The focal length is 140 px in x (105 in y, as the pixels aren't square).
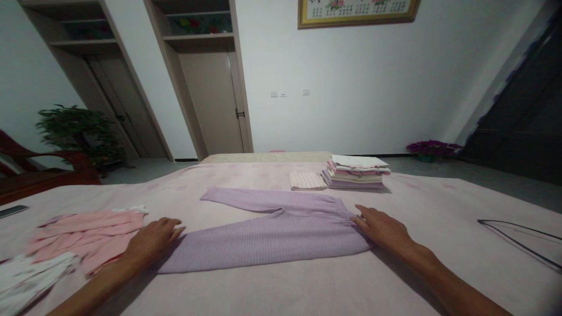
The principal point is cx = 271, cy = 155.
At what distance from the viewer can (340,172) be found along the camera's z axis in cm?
54.6

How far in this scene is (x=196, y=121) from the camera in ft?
6.70

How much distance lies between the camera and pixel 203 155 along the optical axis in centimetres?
230.3

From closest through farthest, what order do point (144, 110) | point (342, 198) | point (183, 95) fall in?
1. point (342, 198)
2. point (183, 95)
3. point (144, 110)

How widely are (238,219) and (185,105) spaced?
2058 millimetres

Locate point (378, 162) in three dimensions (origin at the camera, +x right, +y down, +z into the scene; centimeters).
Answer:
(41.8, 3.6, 53.8)

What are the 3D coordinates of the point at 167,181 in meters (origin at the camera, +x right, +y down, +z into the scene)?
(-0.550, 0.178, 0.721)

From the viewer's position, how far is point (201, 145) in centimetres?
220.2

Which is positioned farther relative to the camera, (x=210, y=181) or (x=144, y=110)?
(x=144, y=110)

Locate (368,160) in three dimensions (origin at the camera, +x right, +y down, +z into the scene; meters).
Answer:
(0.400, 0.022, 0.569)

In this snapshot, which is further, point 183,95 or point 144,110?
point 144,110

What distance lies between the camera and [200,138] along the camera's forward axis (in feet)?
7.11

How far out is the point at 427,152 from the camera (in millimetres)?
1943

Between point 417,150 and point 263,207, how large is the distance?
260.2 centimetres

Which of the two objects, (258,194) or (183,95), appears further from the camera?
(183,95)

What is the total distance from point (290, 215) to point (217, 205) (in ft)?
0.90

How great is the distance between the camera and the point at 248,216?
0.45m

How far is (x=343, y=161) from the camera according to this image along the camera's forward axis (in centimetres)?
56.2

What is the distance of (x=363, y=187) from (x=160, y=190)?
2.967ft

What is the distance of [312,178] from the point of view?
646mm

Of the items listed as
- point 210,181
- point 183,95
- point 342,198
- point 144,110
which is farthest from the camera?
point 144,110

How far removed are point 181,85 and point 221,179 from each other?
6.241ft

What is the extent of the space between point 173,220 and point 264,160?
2.168 ft
